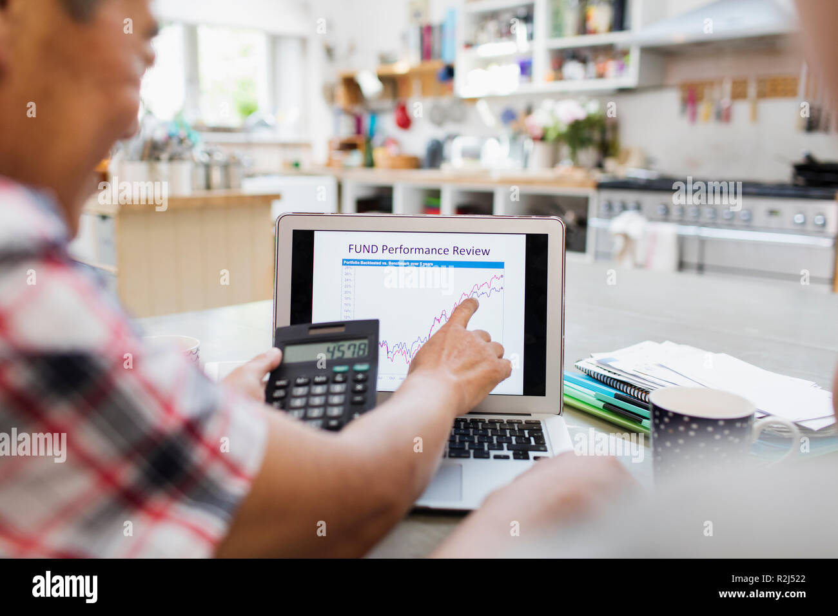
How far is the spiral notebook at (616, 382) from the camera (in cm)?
89.6
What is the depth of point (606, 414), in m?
0.87
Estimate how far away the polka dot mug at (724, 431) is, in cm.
63.8
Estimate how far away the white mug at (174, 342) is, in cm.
90.9
